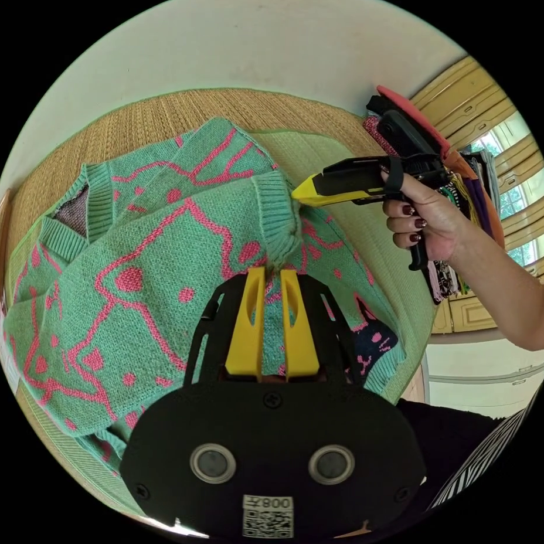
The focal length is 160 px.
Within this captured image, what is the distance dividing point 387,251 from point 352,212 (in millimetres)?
137

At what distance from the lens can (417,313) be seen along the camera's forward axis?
362 mm

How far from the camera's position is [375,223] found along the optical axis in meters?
0.355

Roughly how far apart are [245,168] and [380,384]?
477 millimetres

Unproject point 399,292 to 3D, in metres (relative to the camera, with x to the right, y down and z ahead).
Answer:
(0.317, 0.050, 0.335)

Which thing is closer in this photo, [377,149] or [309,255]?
[309,255]

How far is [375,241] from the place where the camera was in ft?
1.100

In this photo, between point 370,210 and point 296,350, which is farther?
point 370,210

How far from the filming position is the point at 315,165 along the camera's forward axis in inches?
13.21

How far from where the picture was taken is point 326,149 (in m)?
0.377

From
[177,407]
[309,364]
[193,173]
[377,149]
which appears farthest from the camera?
[377,149]

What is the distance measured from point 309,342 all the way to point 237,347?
33 millimetres

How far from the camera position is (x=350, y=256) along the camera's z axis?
275 millimetres

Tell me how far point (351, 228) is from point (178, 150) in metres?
0.350

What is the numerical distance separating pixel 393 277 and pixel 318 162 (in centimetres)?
33.4

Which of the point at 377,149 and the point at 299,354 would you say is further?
the point at 377,149

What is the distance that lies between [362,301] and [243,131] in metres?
0.368

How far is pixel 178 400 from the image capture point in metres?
0.043

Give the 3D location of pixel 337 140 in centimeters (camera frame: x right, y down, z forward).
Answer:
(21.8, -44.3, 42.6)

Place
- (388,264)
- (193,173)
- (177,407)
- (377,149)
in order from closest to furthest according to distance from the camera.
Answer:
(177,407), (193,173), (388,264), (377,149)

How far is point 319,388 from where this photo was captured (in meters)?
0.048

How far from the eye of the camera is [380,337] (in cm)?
25.5

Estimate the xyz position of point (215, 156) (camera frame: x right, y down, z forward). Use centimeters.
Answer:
(-9.0, -18.4, 21.6)
